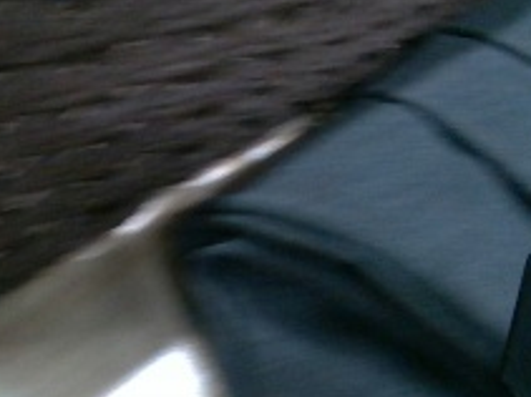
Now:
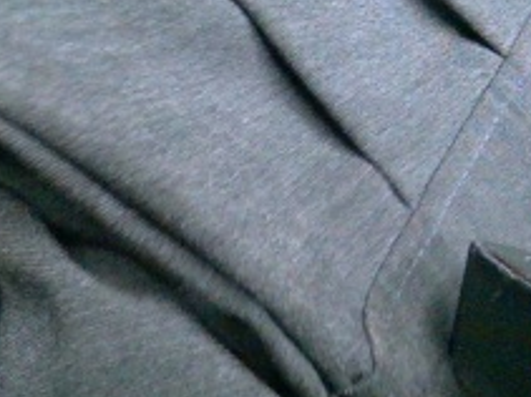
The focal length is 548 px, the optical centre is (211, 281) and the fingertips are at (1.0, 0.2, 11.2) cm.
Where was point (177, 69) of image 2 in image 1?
[445, 205]
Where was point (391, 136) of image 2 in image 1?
out of view
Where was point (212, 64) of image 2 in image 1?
[468, 197]
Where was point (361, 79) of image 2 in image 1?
out of view
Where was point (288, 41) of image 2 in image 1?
[521, 175]
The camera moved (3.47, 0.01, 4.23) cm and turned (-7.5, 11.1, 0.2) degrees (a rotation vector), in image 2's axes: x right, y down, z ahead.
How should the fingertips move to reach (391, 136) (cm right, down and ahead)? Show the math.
Match in image 1: out of view, so can't triangulate
Depth: about 12.9 cm
Right of the camera = (x - centre x) * depth / focal length = (391 - 211) * 12.9 / 548 = 4.2 cm
Down from the camera = (y - centre y) * depth / focal length = (136 - 281) * 12.9 / 548 = -3.4 cm
From the fingertips = (right, down, depth) - fingertips = (4.2, -3.4, 12.9) - (1.0, 0.2, 11.2) = (3.2, -3.6, 1.7) cm
Between the fingers? no
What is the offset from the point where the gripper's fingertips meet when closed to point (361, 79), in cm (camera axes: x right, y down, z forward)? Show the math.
Match in image 1: out of view, so can't triangulate
Depth: about 13.1 cm
Right of the camera = (x - centre x) * depth / focal length = (361 - 211) * 13.1 / 548 = 3.6 cm
Down from the camera = (y - centre y) * depth / focal length = (79 - 281) * 13.1 / 548 = -4.8 cm
From the fingertips = (right, down, depth) - fingertips = (3.6, -4.8, 13.1) - (1.0, 0.2, 11.2) = (2.6, -5.0, 1.9) cm
Between the fingers? no
